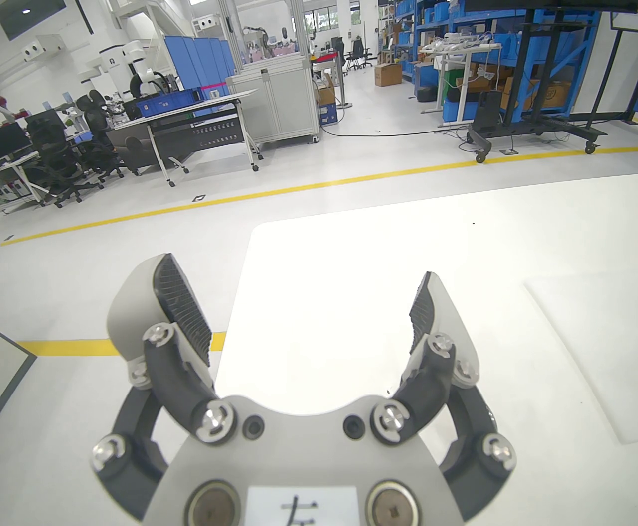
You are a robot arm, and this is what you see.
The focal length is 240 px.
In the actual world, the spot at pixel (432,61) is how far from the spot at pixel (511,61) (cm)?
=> About 160.1 cm, straight-line.
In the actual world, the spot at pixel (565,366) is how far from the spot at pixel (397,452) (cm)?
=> About 32.3 cm, straight-line.
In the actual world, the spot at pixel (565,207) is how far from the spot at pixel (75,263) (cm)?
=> About 300.1 cm, straight-line.
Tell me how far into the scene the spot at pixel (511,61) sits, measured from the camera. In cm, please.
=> The spot at pixel (511,61) sits about 191.3 cm away.
